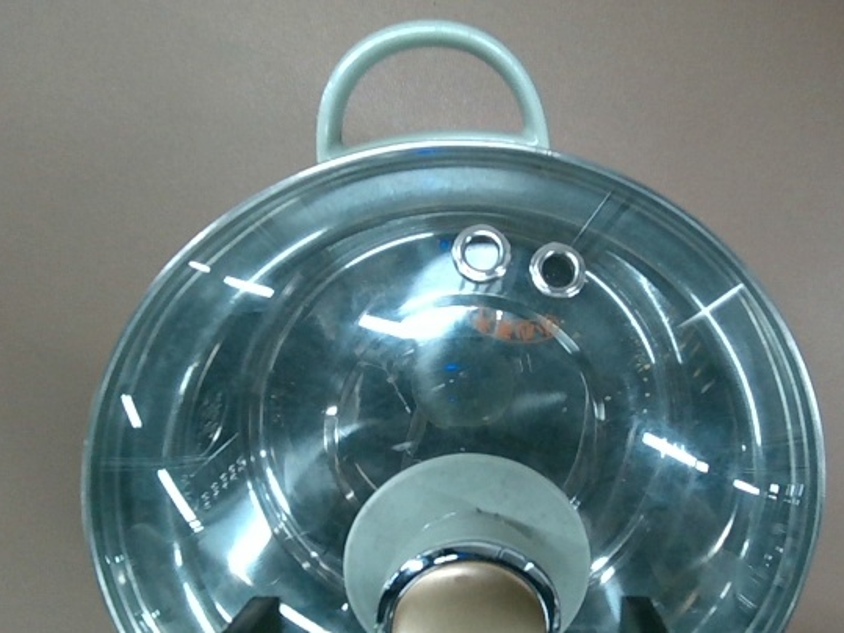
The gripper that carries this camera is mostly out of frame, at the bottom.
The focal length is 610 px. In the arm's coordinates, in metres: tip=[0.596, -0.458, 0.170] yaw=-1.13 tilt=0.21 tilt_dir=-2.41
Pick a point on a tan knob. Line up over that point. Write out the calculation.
Tan knob: pixel (467, 627)
Spot straight below the gripper: (452, 612)
Error right in the image ≈ 0.004 m
Error up in the image ≈ 0.010 m (measured parallel to the ground, though from here the point appears below the landing spot)
Image right, in the arm's axes = (cos(yaw), sin(yaw)) = (cos(-1.13), sin(-1.13)) = (0.427, -0.904)
Image up, in the arm's axes = (-sin(yaw), cos(yaw)) = (0.904, 0.427)
Move = error right × image right + error up × image up = 0.004 × (0.427, -0.904) + 0.010 × (0.904, 0.427) = (0.011, 0.001) m
Target = tip + move = (0.596, -0.458) + (0.011, 0.001) = (0.607, -0.457) m
Distance to move = √(0.011² + 0.001²) = 0.011 m
Lined up before the move (within 0.02 m)? 0.011 < 0.02, so yes
